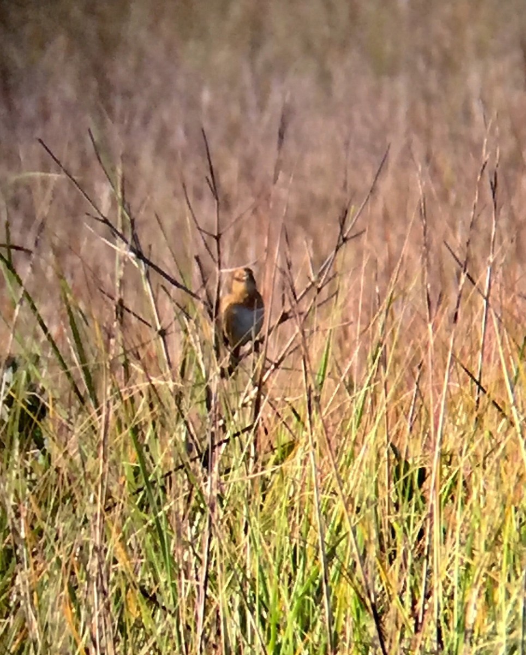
Let's figure out how wide the bird perched on stem is. Report lengths in meters. Tell me briefly.
0.05 m

